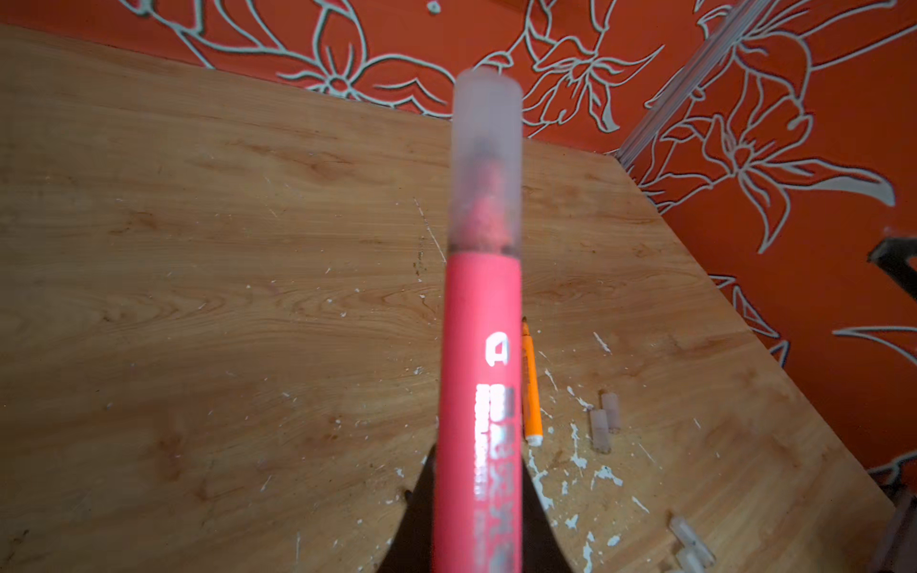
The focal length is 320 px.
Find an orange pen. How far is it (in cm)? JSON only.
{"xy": [530, 395], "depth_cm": 30.3}
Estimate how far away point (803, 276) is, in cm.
57.2
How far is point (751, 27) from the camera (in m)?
0.616
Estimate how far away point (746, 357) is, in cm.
50.7
